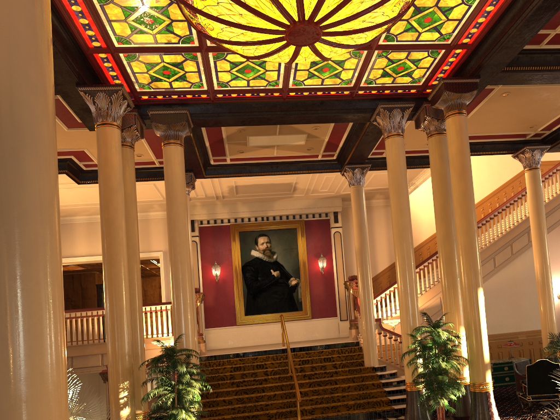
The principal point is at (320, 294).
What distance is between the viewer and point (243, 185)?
1398cm

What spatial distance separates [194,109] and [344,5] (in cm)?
390

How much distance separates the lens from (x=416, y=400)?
8306 millimetres

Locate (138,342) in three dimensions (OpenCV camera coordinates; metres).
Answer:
(-2.93, 0.78, 7.80)

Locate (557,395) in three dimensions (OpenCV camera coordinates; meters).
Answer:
(4.38, 1.83, 8.63)

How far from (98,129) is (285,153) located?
4989 millimetres

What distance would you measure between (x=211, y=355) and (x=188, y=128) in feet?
19.3

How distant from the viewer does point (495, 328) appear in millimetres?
13440

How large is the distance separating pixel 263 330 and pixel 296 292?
66.5 inches

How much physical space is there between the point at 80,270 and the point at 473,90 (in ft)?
49.1

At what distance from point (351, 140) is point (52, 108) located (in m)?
8.74

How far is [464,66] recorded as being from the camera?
7.93 metres

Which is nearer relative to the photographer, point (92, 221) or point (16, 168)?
point (16, 168)

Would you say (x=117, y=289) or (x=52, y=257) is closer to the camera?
(x=52, y=257)

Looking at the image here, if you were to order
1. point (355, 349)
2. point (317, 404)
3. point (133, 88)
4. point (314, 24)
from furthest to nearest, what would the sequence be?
point (355, 349), point (317, 404), point (133, 88), point (314, 24)

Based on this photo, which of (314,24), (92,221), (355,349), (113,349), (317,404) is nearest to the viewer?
(314,24)

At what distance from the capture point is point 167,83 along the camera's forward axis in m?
7.70

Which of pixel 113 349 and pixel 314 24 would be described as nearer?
pixel 314 24

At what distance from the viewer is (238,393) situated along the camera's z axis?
421 inches

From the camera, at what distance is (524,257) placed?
13698 millimetres

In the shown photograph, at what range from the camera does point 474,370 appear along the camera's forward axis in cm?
769

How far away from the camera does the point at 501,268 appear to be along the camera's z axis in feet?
44.5

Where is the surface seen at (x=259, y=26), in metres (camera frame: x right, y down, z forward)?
(-0.73, -3.17, 5.61)
